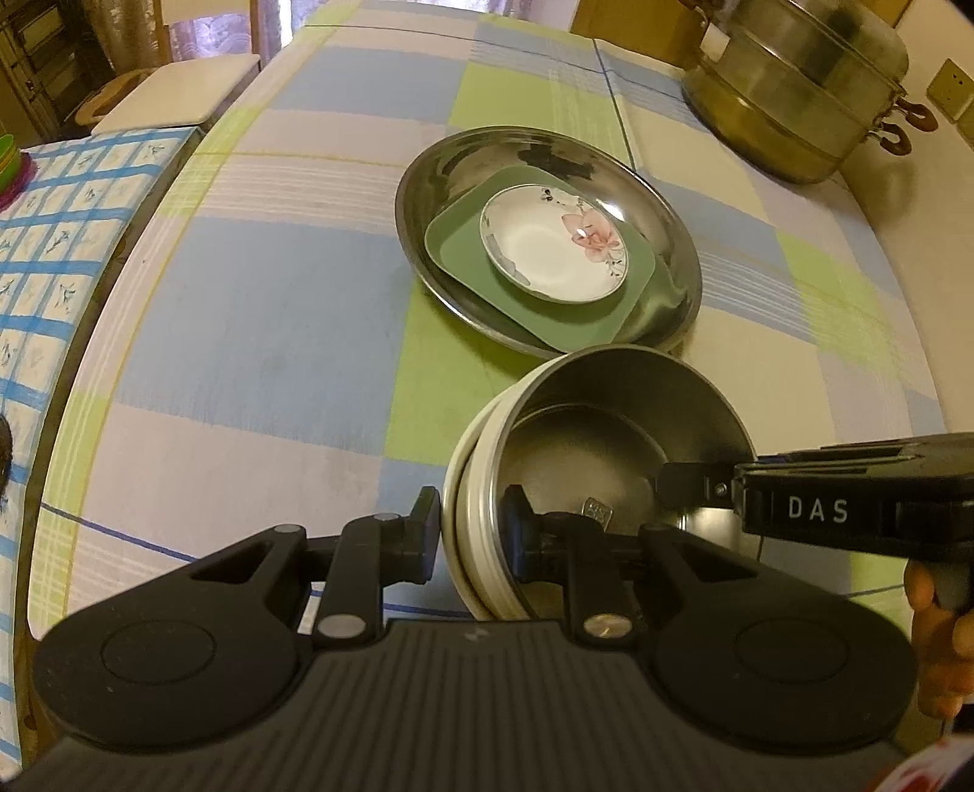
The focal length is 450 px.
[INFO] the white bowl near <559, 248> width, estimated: 10.6 cm
